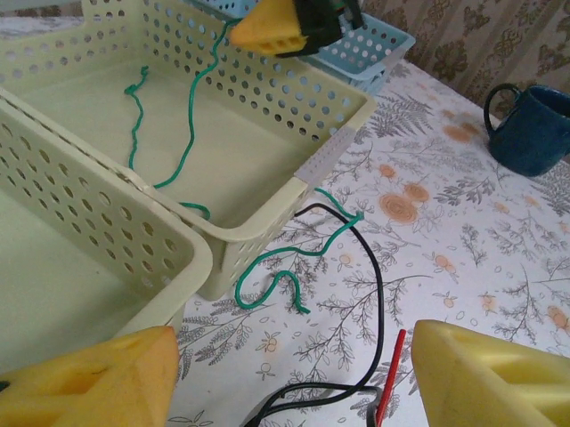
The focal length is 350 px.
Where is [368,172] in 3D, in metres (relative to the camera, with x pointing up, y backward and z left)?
(0.045, -0.369, -0.085)

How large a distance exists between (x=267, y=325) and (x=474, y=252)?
8.49 inches

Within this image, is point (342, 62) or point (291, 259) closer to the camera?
point (291, 259)

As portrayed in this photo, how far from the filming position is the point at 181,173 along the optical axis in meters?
0.30

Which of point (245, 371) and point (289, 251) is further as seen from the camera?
point (289, 251)

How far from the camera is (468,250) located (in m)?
0.32

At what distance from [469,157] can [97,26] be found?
0.45m

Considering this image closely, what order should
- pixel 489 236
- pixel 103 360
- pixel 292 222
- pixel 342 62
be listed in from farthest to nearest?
pixel 342 62, pixel 489 236, pixel 292 222, pixel 103 360

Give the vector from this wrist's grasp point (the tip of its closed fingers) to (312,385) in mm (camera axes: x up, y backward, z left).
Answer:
(-68, -112, -13)

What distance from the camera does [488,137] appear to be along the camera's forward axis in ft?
1.64

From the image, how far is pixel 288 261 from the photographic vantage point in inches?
10.43

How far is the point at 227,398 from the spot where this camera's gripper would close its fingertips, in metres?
0.12

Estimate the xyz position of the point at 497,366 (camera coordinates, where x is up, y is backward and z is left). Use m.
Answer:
(-0.031, -0.071, -0.043)

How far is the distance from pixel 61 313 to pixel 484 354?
21.4cm

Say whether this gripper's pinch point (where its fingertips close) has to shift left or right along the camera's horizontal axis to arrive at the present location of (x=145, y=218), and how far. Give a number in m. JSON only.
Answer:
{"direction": "left", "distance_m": 0.071}

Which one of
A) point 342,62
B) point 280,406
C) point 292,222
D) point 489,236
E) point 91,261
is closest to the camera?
point 280,406

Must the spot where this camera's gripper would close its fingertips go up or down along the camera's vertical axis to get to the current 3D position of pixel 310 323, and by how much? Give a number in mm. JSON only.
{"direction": "down", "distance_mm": 40}

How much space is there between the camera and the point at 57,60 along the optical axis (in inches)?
12.75

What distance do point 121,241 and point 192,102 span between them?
0.21m

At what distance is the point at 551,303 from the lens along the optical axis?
0.30 meters

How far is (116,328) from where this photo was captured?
0.654 ft

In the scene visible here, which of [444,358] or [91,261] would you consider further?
[91,261]

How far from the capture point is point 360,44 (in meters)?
0.49

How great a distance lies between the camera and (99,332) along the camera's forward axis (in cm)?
19.6

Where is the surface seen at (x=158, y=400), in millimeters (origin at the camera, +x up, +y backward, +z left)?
(-44, -80, 30)

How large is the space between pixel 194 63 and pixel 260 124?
9.8cm

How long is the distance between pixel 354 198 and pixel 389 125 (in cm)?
16.8
